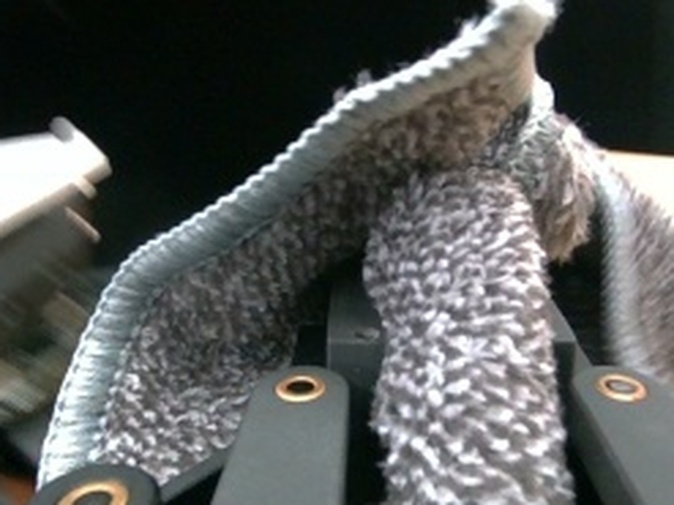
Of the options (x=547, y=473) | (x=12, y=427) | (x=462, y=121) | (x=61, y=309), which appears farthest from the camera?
(x=61, y=309)

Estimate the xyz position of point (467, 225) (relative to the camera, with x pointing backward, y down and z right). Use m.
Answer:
(-0.082, -0.004, 0.019)

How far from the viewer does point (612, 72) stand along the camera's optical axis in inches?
51.24

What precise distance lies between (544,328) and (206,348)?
2.16 inches

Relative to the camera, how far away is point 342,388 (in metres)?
0.07

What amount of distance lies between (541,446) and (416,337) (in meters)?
0.02

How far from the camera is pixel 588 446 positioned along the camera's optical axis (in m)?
0.07

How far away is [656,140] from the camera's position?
1.34m

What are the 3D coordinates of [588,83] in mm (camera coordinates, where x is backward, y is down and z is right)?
(-1340, -393, 585)

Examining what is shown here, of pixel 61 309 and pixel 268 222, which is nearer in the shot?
pixel 268 222

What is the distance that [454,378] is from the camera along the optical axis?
0.230 ft

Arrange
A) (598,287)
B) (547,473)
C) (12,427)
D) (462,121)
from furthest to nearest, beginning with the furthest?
(12,427), (598,287), (462,121), (547,473)

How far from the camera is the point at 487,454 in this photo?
64 mm

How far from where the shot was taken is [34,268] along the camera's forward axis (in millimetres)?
158

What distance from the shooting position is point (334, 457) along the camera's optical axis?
6.2 cm

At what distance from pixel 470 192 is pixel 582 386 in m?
0.03

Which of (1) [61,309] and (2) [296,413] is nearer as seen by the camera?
(2) [296,413]

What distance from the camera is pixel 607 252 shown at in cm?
11.1

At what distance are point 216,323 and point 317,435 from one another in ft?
0.13

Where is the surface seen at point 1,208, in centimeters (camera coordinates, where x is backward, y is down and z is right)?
(-14.7, -1.0, -8.0)

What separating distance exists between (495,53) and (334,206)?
0.03 m

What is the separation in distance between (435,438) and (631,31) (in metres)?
1.42
